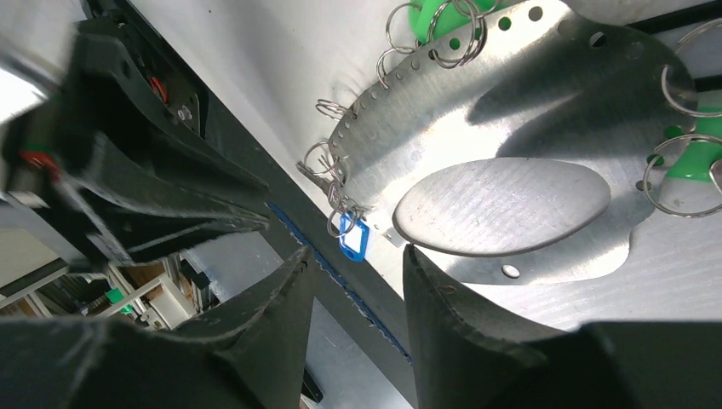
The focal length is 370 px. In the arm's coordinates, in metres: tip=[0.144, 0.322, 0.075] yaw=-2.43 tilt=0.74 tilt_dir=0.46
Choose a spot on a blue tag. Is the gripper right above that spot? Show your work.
Blue tag: at (354, 240)
Where the gripper would land: (436, 185)
Offset right in the picture ~ -0.056 m
Offset up in the picture ~ -0.077 m
Picture right, in the arm's axes = (cos(yaw), sin(yaw)) = (cos(-2.43), sin(-2.43)) = (-0.757, -0.653)
Picture up, in the arm's axes = (-sin(yaw), cos(yaw)) = (0.653, -0.757)
Move = offset right * picture right + offset up * picture up = -0.056 * (-0.757, -0.653) + (-0.077) * (0.653, -0.757) = (-0.008, 0.095) m
Goal = tip + move = (0.144, 0.322) + (-0.008, 0.095) = (0.136, 0.417) m
Length of the move = sqrt((-0.008)**2 + 0.095**2) = 0.095 m
Lined up (within 0.02 m)? 0.095 >= 0.02, so no
